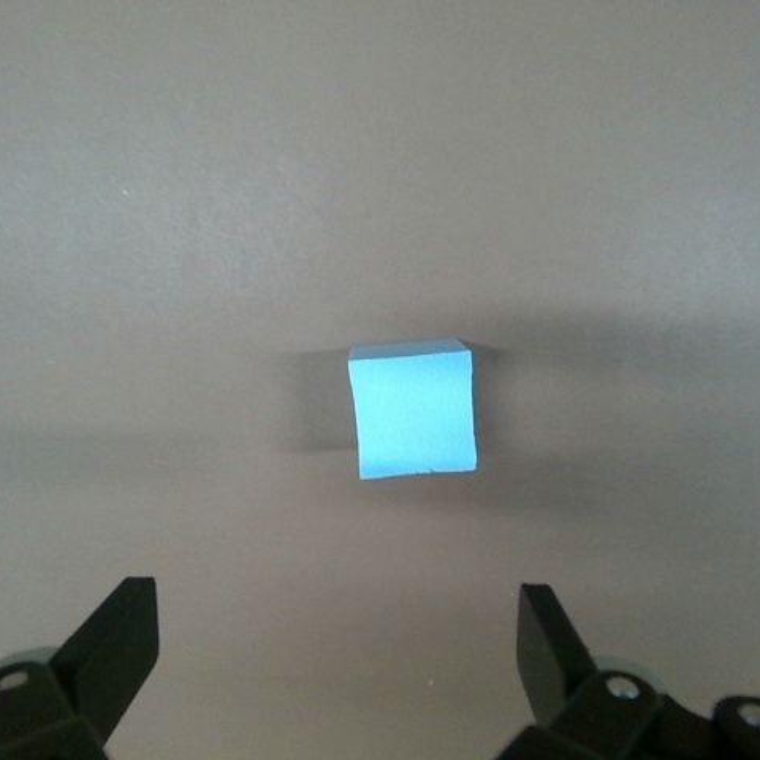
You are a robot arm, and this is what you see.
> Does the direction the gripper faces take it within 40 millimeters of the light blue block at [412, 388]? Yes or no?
no
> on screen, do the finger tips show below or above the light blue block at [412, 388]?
below
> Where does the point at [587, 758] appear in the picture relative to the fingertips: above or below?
below
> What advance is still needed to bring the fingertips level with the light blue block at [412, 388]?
0.135 meters
